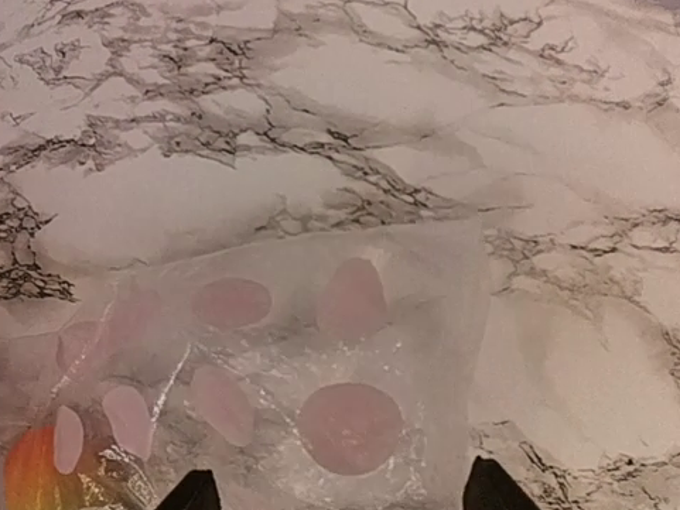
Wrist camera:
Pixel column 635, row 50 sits 28.2 cm from the camera.
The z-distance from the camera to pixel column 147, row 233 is 26.0 cm.
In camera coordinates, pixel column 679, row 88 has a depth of 27.3 cm.
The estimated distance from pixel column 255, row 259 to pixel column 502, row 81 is 18.3 cm.
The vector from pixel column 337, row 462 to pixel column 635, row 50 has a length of 33.0 cm.
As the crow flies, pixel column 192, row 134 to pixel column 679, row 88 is 33.1 cm.
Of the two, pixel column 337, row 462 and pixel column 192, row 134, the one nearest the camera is pixel column 337, row 462.
